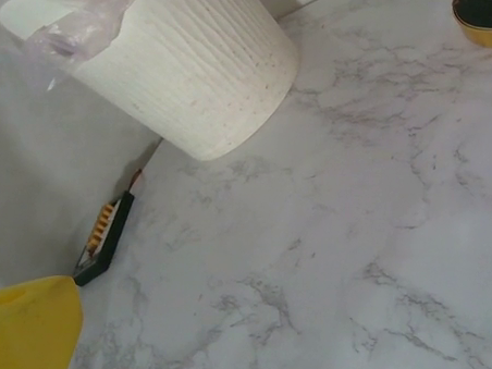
**Question:** The gripper needs to line up with the bin at (x=212, y=78); what side-to-side move does that take, in meters?
**Answer:** 0.092 m left

**Question:** Along the approach vector, what's the offset from the TCP to the bin at (x=212, y=78), in meters?
**Answer:** 0.408 m

